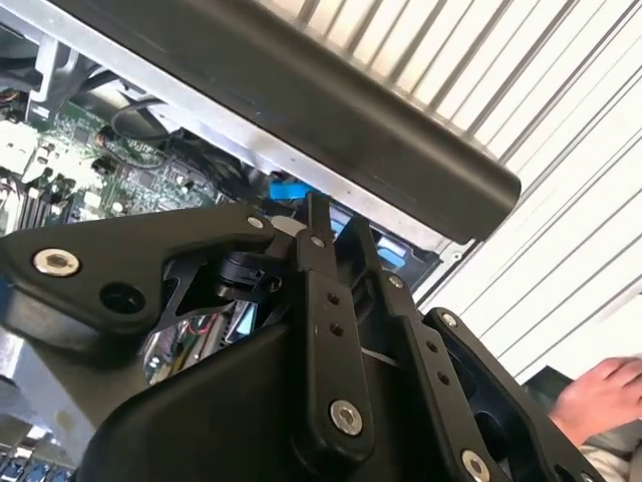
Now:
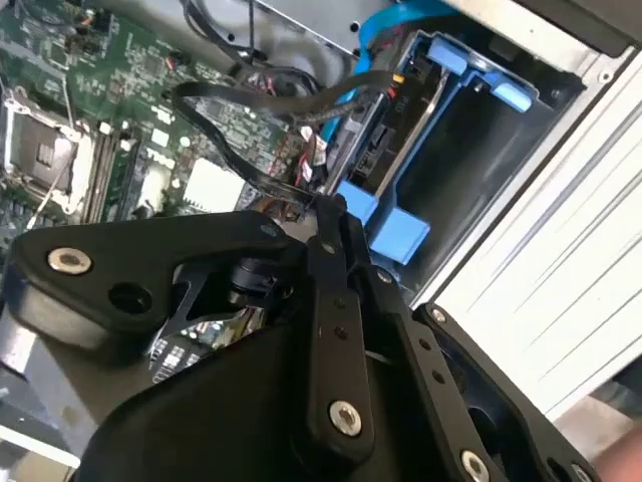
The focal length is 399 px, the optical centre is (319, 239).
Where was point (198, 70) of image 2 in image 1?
[129, 143]
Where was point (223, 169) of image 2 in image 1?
hidden
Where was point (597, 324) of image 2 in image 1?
hidden
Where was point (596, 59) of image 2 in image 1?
[449, 244]
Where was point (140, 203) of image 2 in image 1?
hidden
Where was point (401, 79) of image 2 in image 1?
hidden
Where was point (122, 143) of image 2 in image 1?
[53, 208]
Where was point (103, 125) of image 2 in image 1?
[32, 189]
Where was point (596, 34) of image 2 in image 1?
[447, 228]
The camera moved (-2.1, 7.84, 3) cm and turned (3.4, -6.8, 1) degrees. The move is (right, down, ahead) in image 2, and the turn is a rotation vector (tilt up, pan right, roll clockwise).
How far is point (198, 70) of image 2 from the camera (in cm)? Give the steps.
Same point in image 1: (129, 143)
Lens distortion: small
Without the rotation = (129, 143) rotated by (-3.4, 6.8, -1) degrees = (185, 174)
Shift in y = 174 - 70 = 104 px
Pixels from centre = 174 - 239 = -65 px
Depth = (focal length * move down - pixels from centre * move ahead) / shift = (399 * 7.84 - (-65) * 3) / 104 = (3128.16 - (-195)) / 104 = 3323.16 / 104 = 32.0 cm
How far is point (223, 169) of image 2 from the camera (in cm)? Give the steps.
Same point in image 1: hidden, so can't triangulate
Estimated depth ~ 34.3 cm
